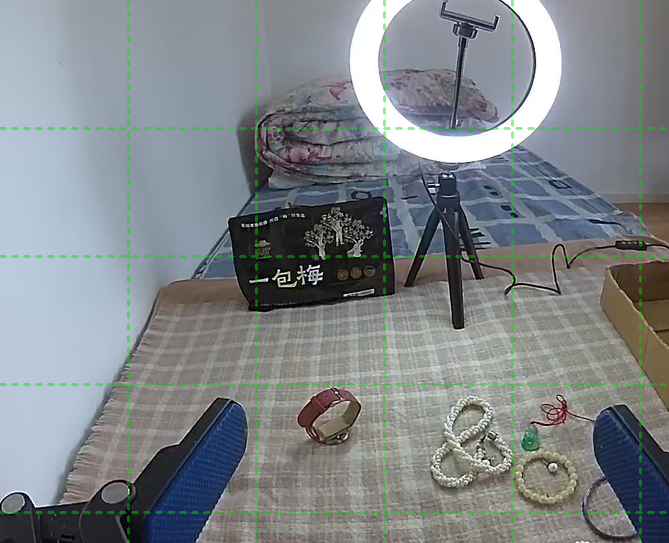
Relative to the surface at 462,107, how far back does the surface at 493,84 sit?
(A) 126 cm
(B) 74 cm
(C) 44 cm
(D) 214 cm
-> C
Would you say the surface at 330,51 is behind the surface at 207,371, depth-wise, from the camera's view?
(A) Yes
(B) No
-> A
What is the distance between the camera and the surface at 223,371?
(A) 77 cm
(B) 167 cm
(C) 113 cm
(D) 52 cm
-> D
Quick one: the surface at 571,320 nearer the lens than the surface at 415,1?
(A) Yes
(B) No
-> B
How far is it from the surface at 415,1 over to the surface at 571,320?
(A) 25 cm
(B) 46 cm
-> B
